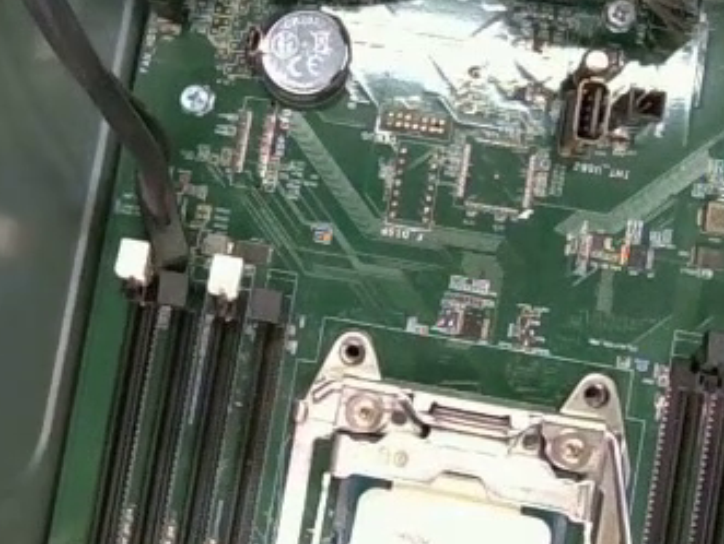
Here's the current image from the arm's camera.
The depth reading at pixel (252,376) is 196 mm.
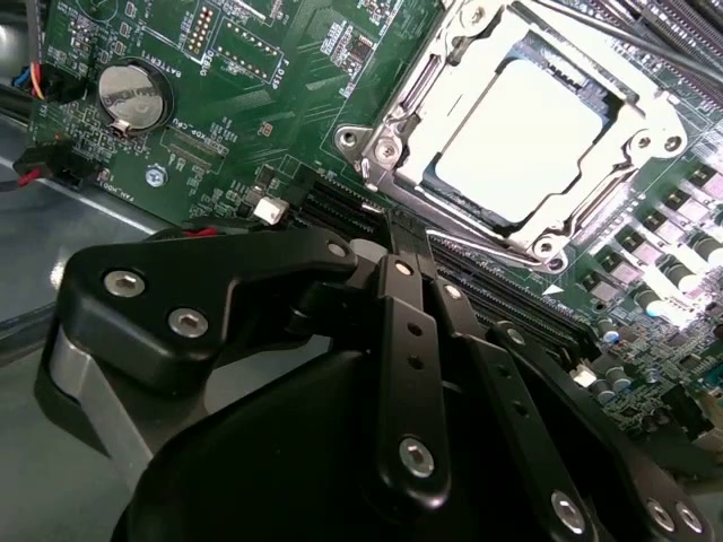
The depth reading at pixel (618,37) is 131 mm.
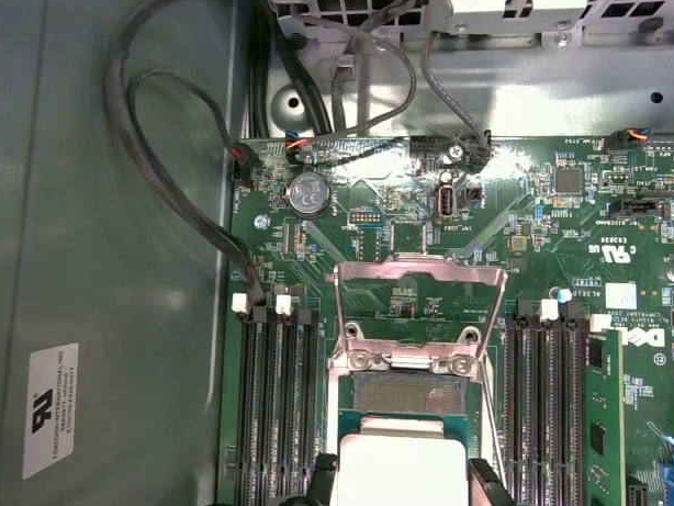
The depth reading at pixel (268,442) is 204 mm.
